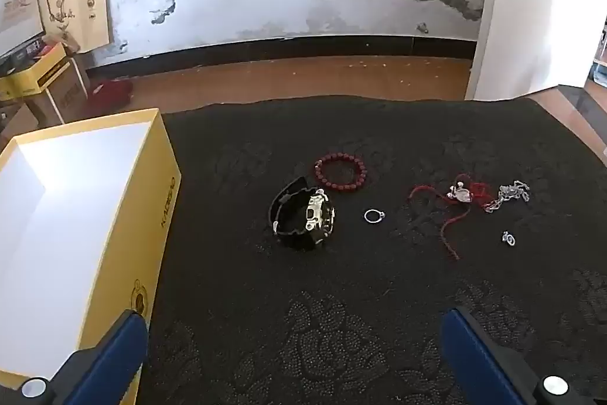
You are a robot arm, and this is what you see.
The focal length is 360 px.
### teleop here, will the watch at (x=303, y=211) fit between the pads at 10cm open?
yes

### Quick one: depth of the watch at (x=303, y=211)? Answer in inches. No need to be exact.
15in, roughly.

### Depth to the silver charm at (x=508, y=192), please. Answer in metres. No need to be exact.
Depth: 0.41m.

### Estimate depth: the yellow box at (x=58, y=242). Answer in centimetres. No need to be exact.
Depth: 39cm.

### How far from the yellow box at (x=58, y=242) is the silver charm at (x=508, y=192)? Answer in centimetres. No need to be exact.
Somewhere around 59cm.

